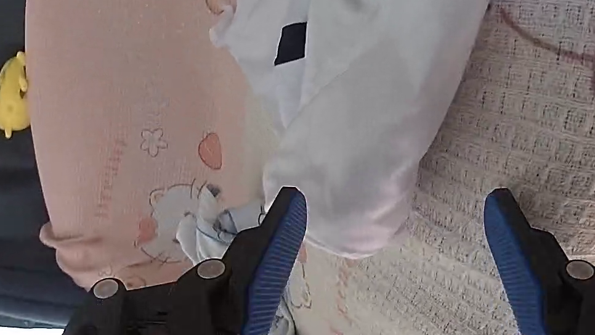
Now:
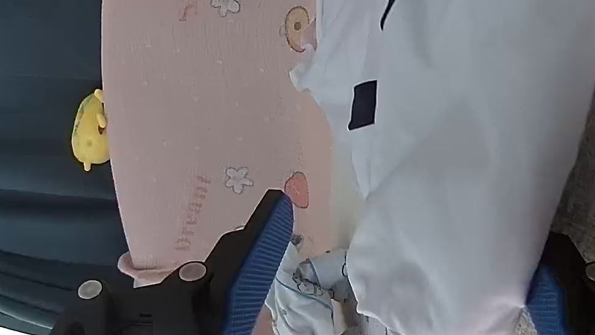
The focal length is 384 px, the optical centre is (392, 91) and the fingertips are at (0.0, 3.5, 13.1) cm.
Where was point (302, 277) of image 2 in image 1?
[221, 227]
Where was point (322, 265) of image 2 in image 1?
[239, 214]
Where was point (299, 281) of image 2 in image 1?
[218, 231]
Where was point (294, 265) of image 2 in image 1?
[214, 215]
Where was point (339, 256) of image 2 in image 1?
[254, 206]
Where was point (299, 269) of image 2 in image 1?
[218, 219]
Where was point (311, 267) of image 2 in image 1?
[230, 217]
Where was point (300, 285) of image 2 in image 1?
[220, 234]
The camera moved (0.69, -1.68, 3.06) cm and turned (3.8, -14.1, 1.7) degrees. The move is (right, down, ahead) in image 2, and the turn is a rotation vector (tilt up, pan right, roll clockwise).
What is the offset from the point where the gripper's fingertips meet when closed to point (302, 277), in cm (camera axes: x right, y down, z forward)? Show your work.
Match in image 1: (221, 227)
Lens distortion: too large to triangulate
Depth ≈ 33.4 cm
Right of the camera ≈ -8.7 cm
Down from the camera ≈ 18.0 cm
From the fingertips = (right, down, depth) - fingertips = (-8.7, 18.0, 33.4) - (0.0, 3.5, 13.1) = (-8.7, 14.5, 20.3) cm
Would closing now pinch that exact spot? no
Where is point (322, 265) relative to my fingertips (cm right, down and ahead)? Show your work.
Match in image 1: (239, 214)
Lens distortion: too large to triangulate
Depth ≈ 34.7 cm
Right of the camera ≈ -6.9 cm
Down from the camera ≈ 17.2 cm
From the fingertips = (right, down, depth) - fingertips = (-6.9, 17.2, 34.7) - (0.0, 3.5, 13.1) = (-6.9, 13.7, 21.6) cm
Would closing now pinch that exact spot? no
